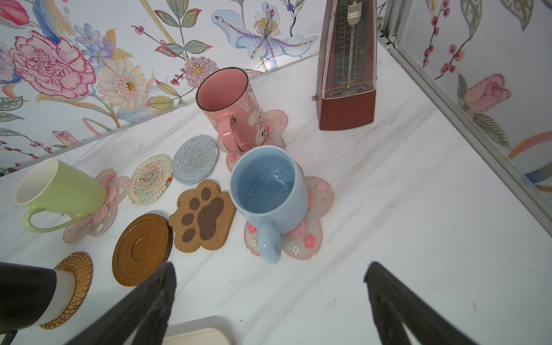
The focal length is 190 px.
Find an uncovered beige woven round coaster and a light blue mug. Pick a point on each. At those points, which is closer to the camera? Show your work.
Uncovered beige woven round coaster: at (75, 264), depth ≈ 35.5 cm
Light blue mug: at (269, 194), depth ≈ 31.9 cm
Comparison: 31.9 < 35.5
Closer to the camera: light blue mug
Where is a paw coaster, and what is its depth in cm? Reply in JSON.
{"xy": [200, 222], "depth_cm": 32.9}
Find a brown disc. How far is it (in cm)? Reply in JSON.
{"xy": [144, 245], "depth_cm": 33.3}
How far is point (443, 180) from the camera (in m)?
0.268
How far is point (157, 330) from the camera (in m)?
0.081
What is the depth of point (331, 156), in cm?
32.8
